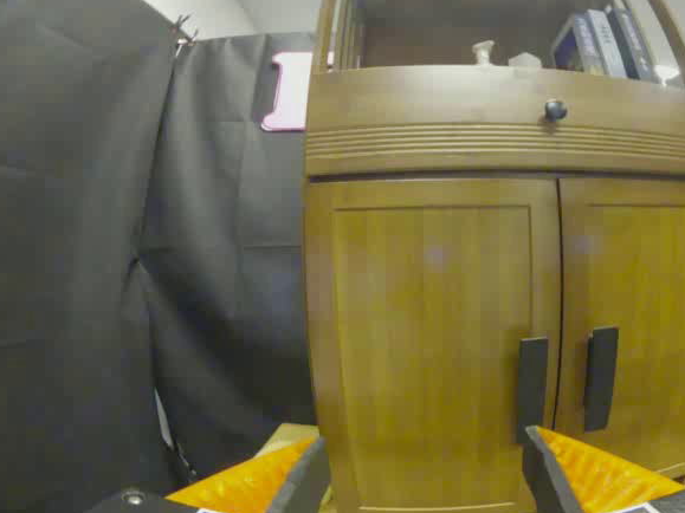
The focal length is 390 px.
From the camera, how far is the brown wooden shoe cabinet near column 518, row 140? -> about 38.6 centimetres
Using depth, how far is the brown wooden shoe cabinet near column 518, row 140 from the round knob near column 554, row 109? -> about 6.8 centimetres
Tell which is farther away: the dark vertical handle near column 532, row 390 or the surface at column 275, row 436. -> the surface at column 275, row 436
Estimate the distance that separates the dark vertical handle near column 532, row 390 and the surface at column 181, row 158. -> about 115.1 centimetres
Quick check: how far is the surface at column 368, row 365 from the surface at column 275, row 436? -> about 80.3 centimetres
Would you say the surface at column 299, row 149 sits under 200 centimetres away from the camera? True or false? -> true
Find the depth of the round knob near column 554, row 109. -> about 36.9 centimetres
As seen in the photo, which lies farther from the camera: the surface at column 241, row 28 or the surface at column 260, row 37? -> the surface at column 241, row 28
